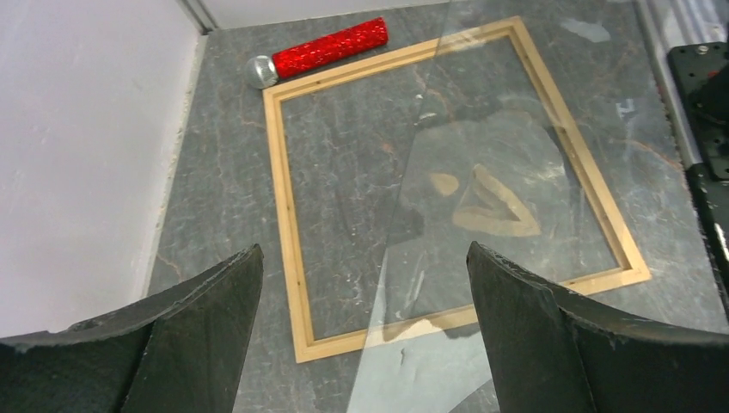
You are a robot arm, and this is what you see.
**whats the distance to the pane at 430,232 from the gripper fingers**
Approximately 339mm.

